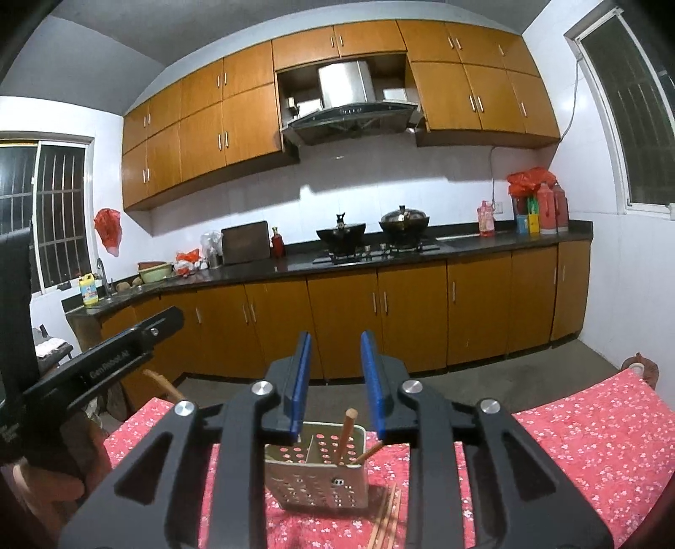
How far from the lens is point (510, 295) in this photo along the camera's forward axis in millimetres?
1263

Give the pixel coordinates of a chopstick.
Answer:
(344, 435)

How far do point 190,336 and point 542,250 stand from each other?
7.732 ft

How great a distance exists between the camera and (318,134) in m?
1.551

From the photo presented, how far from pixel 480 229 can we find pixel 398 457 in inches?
68.92

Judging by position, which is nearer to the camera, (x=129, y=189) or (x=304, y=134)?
(x=304, y=134)

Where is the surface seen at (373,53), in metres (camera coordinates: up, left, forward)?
(1.462, -0.243, 1.233)

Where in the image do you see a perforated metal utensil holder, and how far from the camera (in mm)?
(316,477), 214 mm

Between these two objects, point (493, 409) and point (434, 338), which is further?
point (434, 338)

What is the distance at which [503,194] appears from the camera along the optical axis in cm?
164.4

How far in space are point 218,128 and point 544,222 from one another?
2337 mm

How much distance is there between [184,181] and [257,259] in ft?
2.750

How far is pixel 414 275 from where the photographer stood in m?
1.313

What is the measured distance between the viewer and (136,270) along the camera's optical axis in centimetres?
186.1

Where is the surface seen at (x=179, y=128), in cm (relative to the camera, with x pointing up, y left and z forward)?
(112.1, 120.0, 147.6)

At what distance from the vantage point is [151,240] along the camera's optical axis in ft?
6.861

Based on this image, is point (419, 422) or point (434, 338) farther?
point (434, 338)

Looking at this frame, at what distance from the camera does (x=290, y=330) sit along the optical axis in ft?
4.795

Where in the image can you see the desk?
(590, 444)

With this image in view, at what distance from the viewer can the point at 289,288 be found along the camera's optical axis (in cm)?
140.6
